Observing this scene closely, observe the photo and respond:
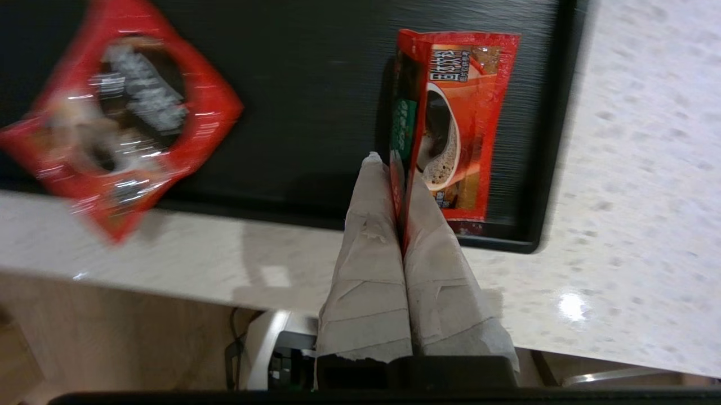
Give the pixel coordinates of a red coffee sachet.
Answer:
(461, 112)

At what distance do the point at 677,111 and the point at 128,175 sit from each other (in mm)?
193

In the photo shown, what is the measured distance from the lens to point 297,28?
0.416 feet

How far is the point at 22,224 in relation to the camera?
0.177 metres

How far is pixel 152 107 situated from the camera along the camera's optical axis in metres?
0.136

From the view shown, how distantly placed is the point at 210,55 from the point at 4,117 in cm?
10.8

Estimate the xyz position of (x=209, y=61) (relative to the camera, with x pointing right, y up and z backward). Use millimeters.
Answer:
(-57, 53, -135)

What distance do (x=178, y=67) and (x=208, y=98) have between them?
16 millimetres

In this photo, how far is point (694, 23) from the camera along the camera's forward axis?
0.107 m

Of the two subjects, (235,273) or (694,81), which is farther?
(235,273)

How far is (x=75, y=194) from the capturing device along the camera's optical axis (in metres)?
0.141

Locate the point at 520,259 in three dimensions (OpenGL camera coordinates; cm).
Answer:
(6.0, -2.1, -13.7)

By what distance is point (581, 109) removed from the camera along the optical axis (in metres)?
0.119

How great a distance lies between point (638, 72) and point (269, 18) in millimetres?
123

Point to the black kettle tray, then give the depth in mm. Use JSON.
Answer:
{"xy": [316, 101], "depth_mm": 133}

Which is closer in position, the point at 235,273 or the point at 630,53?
the point at 630,53

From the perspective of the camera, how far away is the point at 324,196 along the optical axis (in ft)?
0.470

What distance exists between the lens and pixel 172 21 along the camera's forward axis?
0.133m
